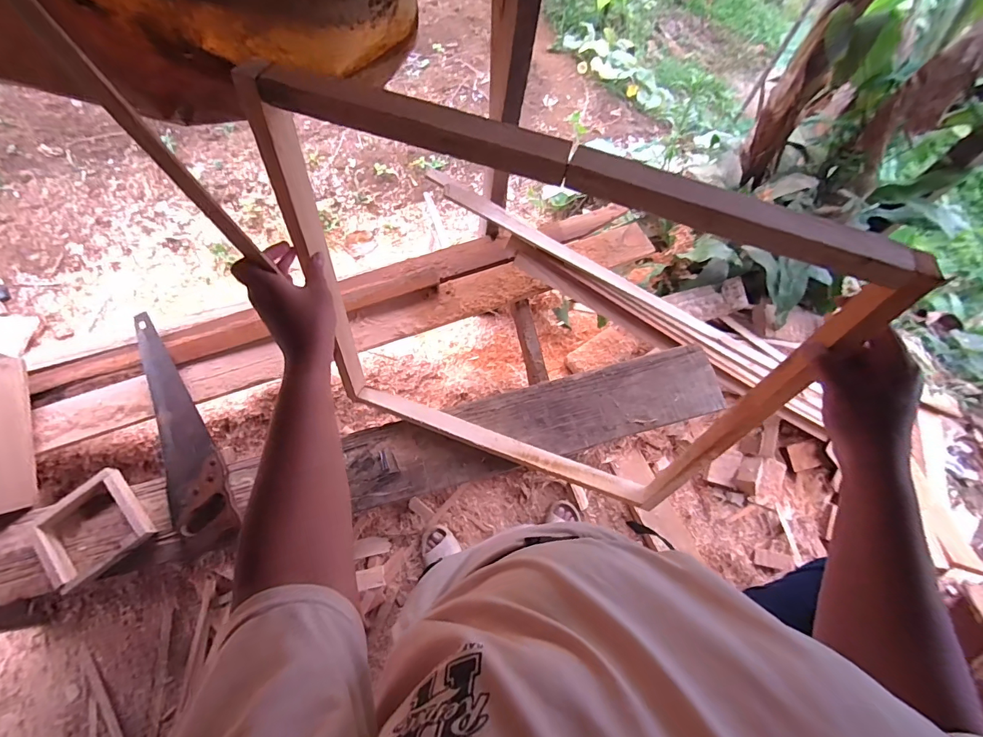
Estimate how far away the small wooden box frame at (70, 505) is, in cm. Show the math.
Edges: (42, 566), (137, 498)
Actual span ≈ 20.9 cm
Span in the image = sqrt((137 - 42)^2 + (566 - 498)^2) = 117 px
Focal length ≈ 430 px
Depth = focal length * actual span / span in the image = 430 * 20.9 / 117 = 76.8 cm
